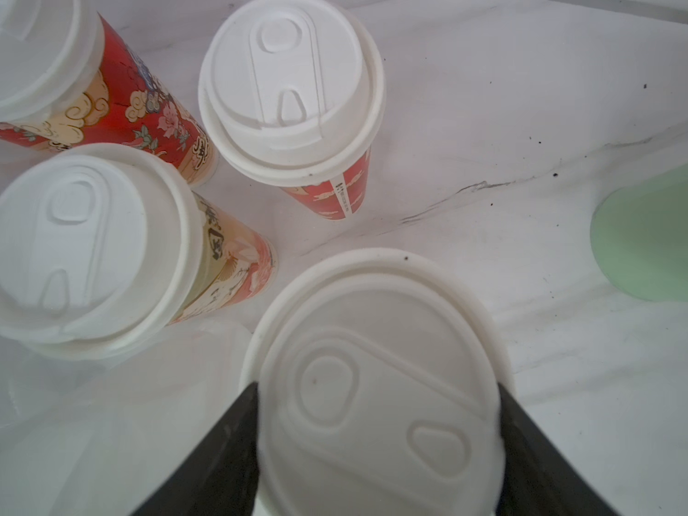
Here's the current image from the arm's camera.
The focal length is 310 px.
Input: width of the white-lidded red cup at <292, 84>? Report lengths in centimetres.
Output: 8.2
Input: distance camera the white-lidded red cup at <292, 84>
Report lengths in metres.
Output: 0.134
